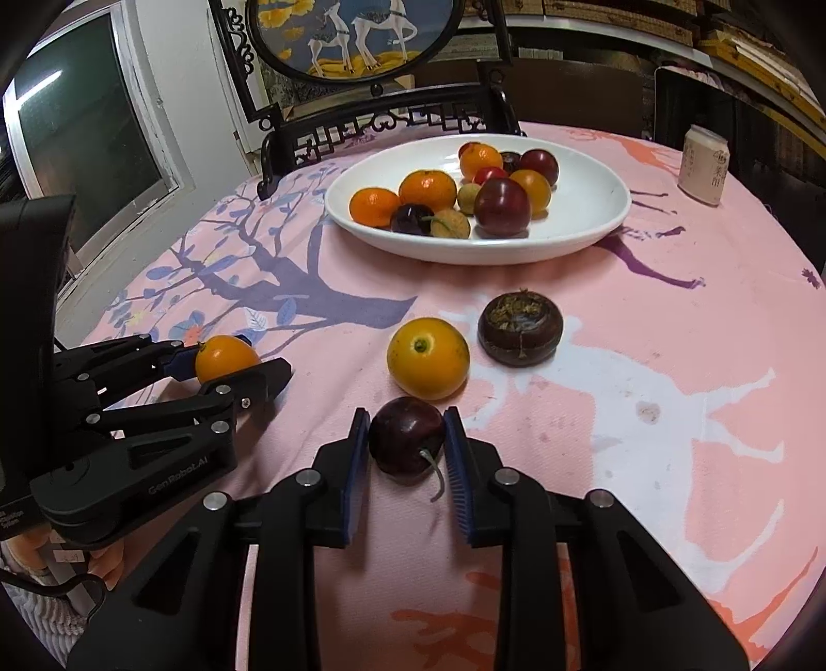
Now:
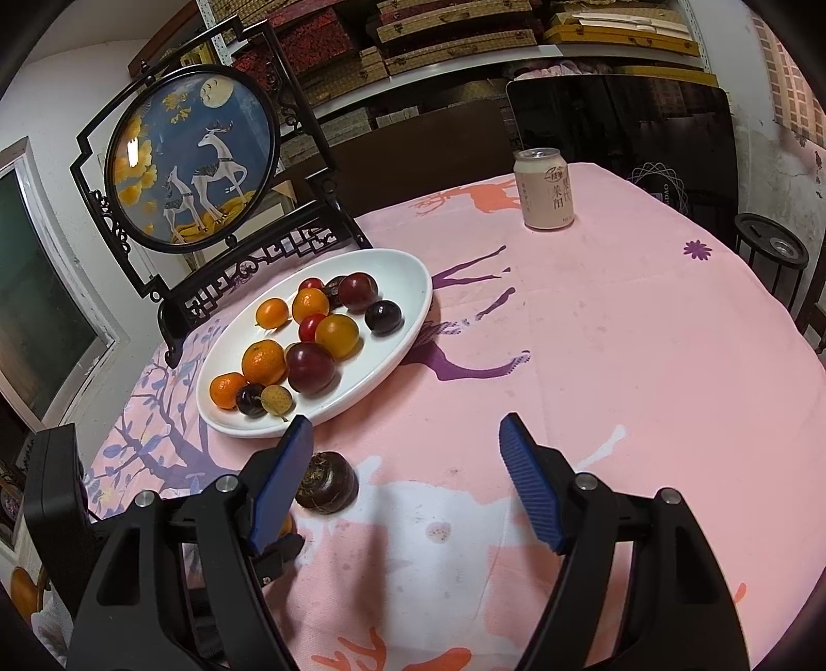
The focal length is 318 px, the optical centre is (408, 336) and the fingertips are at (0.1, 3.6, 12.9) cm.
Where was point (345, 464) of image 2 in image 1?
[557, 310]
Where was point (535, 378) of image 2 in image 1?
[716, 302]
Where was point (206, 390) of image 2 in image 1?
[344, 202]
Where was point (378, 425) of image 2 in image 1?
[574, 288]
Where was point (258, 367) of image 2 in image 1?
[429, 191]
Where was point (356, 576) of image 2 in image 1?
[556, 451]
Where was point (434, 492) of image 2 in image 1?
[640, 369]
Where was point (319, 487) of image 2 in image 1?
[531, 325]
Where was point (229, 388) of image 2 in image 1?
[382, 204]
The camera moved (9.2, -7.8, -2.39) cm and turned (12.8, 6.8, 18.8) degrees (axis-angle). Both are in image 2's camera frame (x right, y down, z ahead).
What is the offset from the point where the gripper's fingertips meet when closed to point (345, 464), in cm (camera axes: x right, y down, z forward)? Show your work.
In image 1: (557, 310)
Lens distortion: too large to triangulate
Estimated depth ≈ 17.9 cm
Right of the camera ≈ -3.9 cm
Down from the camera ≈ 7.8 cm
Offset = (right, down, depth) − fingertips = (-3.9, 7.8, 17.9) − (0.1, 3.6, 12.9) = (-4.0, 4.2, 5.0) cm
Between the fingers? no
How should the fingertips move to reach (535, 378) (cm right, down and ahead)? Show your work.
In image 1: (716, 302)
Lens distortion: too large to triangulate
Estimated depth ≈ 19.5 cm
Right of the camera ≈ 8.3 cm
Down from the camera ≈ 2.7 cm
Offset = (right, down, depth) − fingertips = (8.3, 2.7, 19.5) − (0.1, 3.6, 12.9) = (8.2, -0.9, 6.6) cm
Between the fingers? no
